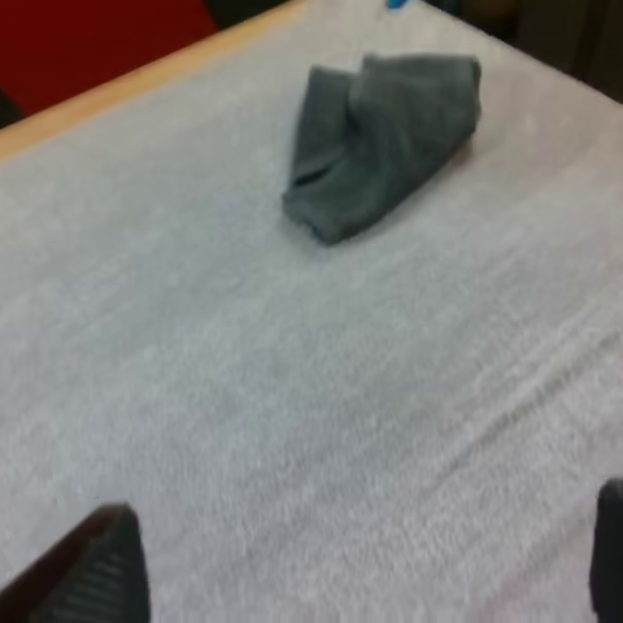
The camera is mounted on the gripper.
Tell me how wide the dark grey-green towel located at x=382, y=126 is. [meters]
Just about 0.115 m.
